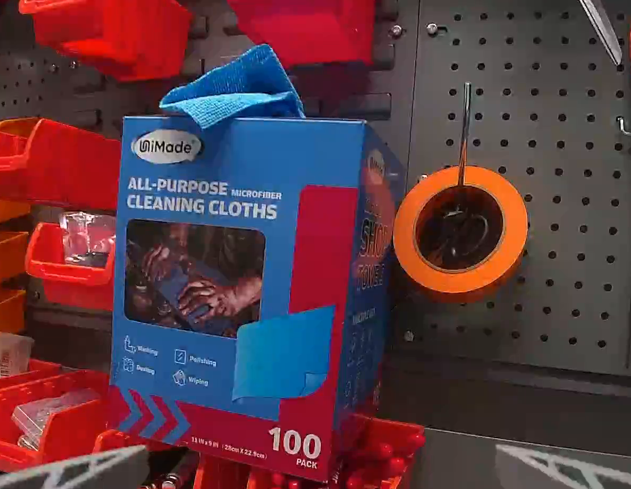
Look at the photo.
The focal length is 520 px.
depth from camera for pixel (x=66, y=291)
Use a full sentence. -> Seen from the camera, pixel (x=66, y=291) lies at a depth of 45.0 centimeters.
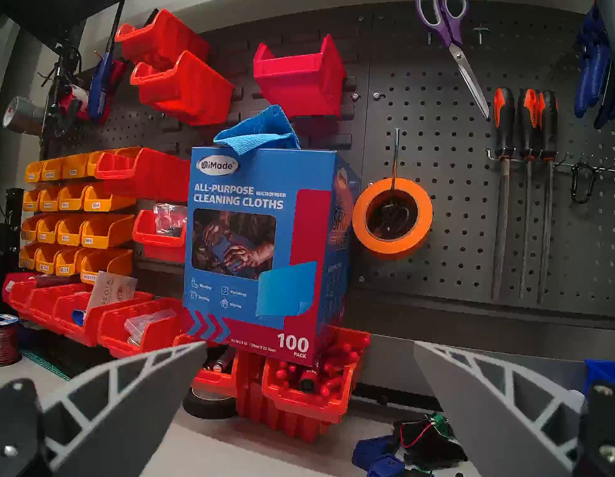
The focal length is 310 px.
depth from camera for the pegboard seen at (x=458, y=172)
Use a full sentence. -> Seen from the camera, the pegboard seen at (x=458, y=172) lies at a depth of 45.9 centimeters.
